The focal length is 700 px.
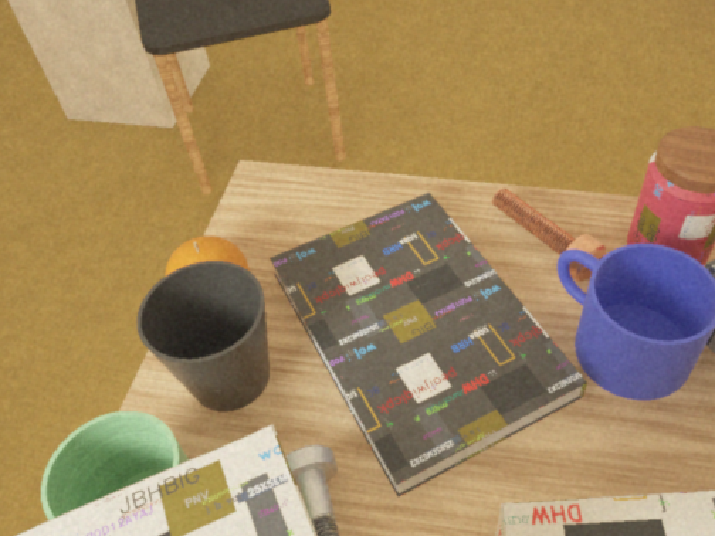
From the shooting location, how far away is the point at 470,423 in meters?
0.50

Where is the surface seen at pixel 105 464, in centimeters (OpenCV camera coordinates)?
(-17.1, 13.4, 49.2)

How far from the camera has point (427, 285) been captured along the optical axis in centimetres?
58.5

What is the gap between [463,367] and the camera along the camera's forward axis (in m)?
0.53

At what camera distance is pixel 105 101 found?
6.971 feet

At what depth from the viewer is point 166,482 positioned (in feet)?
0.72

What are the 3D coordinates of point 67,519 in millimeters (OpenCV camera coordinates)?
(-86, 75, 214)

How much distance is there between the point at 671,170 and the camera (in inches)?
20.48

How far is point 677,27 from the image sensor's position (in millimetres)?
2280

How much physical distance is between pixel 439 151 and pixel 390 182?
1.32 metres

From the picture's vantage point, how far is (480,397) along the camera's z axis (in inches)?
20.19

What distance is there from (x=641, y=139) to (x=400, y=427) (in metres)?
1.70

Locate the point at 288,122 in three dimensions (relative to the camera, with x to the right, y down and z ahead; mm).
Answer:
(-204, -435, 2123)

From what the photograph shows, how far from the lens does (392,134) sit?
2050mm
